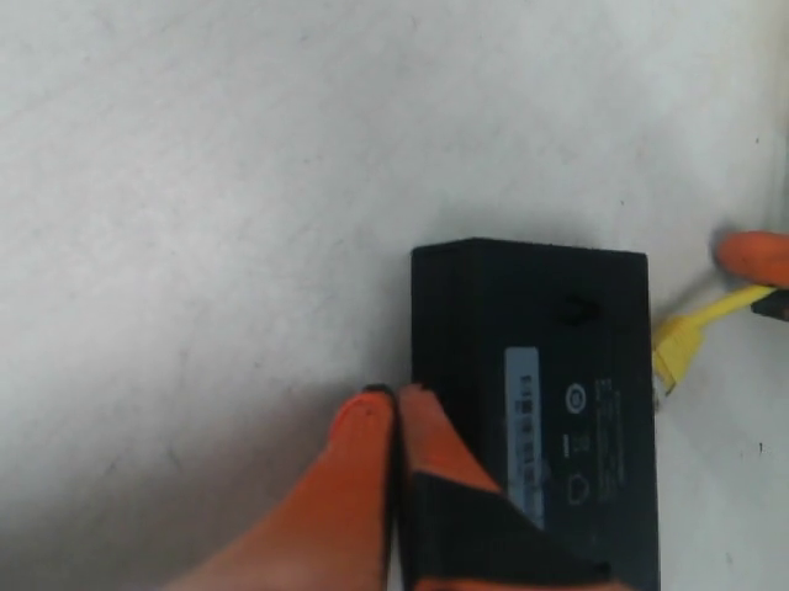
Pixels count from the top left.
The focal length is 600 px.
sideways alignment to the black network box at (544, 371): Right: 3 centimeters.
